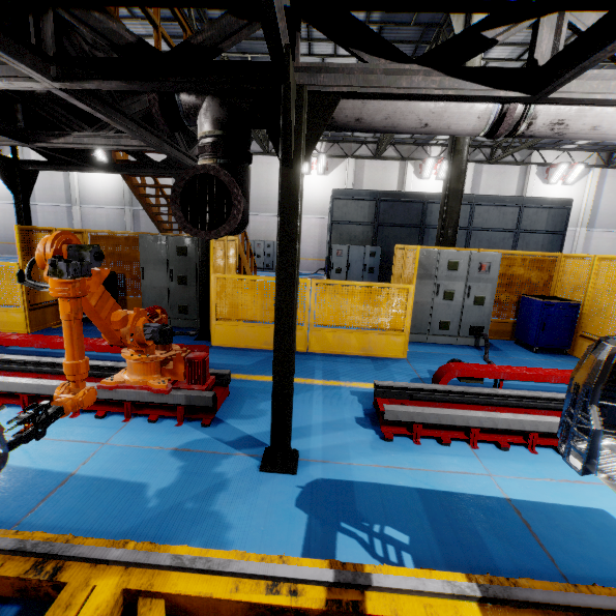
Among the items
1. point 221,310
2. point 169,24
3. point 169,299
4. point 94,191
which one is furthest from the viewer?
point 94,191

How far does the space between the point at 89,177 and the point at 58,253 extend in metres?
26.9

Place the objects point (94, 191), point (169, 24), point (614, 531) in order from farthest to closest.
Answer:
point (94, 191) → point (169, 24) → point (614, 531)

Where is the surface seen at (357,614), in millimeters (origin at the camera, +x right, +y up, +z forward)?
(273, -1694, 1805)

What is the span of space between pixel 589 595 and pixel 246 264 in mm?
10920

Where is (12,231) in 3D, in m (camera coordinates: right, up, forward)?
(-22.58, 5.84, 25.04)

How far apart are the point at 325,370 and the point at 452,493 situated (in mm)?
3065

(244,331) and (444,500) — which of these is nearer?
(444,500)

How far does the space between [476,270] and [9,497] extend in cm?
833

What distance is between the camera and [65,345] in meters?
2.75

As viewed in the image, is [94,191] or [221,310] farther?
[94,191]

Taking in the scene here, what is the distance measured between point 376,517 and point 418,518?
356 millimetres

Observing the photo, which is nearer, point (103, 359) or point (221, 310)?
point (103, 359)

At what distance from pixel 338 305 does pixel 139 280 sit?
5.55 metres

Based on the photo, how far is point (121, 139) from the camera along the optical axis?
15.8 ft

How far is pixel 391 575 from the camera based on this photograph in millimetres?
1978

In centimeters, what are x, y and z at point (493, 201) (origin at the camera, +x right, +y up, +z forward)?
(779, 447, 1417)

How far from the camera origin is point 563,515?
2.88 m

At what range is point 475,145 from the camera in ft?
74.2

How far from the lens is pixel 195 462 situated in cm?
326

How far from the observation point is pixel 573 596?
1.92m

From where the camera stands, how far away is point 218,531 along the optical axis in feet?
8.18

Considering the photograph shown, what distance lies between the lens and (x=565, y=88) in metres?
2.66
